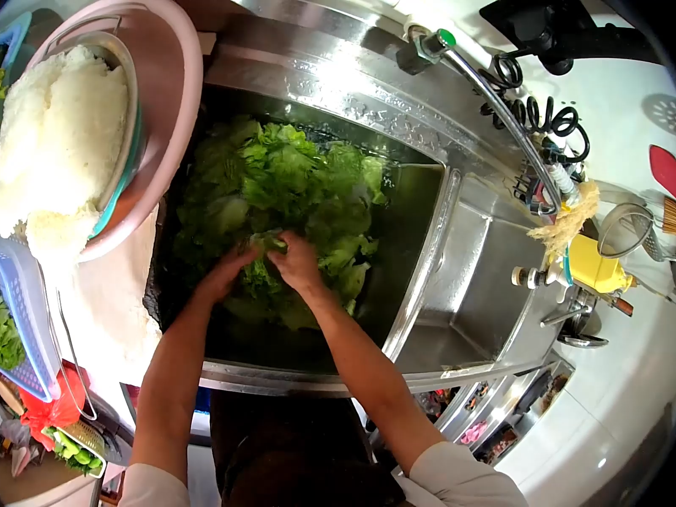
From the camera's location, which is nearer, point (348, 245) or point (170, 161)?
point (170, 161)

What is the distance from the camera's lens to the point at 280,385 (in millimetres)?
451

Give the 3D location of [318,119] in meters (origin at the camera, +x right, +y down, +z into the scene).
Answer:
(-0.035, -0.280, 0.491)

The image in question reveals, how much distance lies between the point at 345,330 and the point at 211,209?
1.165ft

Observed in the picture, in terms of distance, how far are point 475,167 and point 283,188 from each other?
1.287 ft

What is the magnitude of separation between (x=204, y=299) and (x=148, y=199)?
0.872 ft

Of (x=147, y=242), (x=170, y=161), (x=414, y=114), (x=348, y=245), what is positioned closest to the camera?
(x=170, y=161)

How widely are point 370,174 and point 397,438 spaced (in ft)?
1.74

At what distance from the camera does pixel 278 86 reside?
306 millimetres

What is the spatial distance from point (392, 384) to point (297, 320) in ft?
1.01

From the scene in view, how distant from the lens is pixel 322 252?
1.933 ft

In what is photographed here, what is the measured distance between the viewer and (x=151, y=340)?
34.6 cm

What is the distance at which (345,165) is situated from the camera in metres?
0.54

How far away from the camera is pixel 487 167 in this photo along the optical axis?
446mm

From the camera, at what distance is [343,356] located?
1.334 feet

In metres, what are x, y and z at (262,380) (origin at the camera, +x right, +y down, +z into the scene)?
(-0.141, 0.244, 0.438)

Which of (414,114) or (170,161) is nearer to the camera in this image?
(170,161)

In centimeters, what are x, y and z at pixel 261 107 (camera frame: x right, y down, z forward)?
(-15.0, -29.9, 45.1)

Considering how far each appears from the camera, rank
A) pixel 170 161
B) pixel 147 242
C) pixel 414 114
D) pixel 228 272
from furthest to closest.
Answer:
pixel 228 272 > pixel 414 114 > pixel 147 242 > pixel 170 161

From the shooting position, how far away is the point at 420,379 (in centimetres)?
58.4

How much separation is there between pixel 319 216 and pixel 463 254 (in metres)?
0.58

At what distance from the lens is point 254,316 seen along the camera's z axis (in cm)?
56.2
